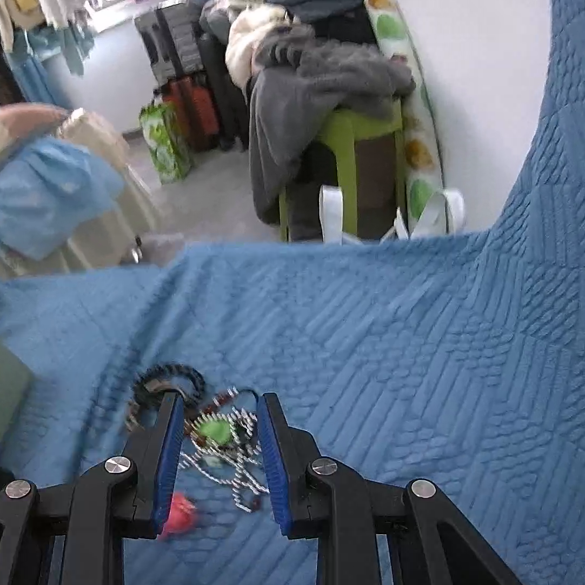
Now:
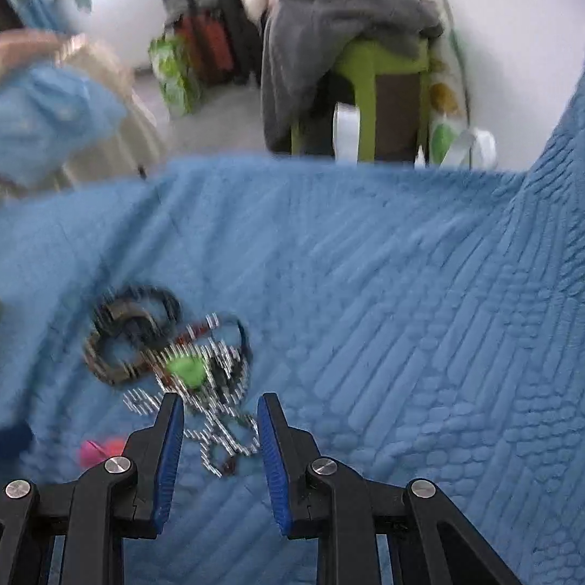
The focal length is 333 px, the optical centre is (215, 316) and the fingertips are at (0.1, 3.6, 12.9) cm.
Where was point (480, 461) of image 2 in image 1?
[457, 480]
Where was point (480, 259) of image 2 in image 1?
[449, 316]
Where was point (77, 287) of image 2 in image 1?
[110, 365]
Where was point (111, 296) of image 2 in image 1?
[143, 373]
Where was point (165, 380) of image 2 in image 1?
[200, 441]
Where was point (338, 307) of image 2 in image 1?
[332, 372]
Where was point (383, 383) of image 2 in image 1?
[372, 429]
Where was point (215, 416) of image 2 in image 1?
[241, 466]
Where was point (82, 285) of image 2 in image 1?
[115, 363]
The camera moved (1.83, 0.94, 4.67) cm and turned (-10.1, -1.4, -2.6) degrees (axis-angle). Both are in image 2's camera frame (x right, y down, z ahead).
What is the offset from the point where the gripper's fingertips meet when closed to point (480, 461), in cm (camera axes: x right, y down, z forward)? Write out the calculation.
In image 1: (457, 480)
Lens distortion: too large to triangulate
Depth ≈ 12.0 cm
Right of the camera ≈ 13.9 cm
Down from the camera ≈ 7.6 cm
Offset = (right, down, depth) − fingertips = (13.9, 7.6, 12.0) − (0.1, 3.6, 12.9) = (13.8, 4.0, -0.9) cm
Between the fingers? no
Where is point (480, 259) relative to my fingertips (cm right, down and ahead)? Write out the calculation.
In image 1: (449, 316)
Lens distortion: too large to triangulate
Depth ≈ 17.7 cm
Right of the camera ≈ 18.7 cm
Down from the camera ≈ -4.1 cm
Offset = (right, down, depth) − fingertips = (18.7, -4.1, 17.7) − (0.1, 3.6, 12.9) = (18.6, -7.7, 4.8) cm
Between the fingers? no
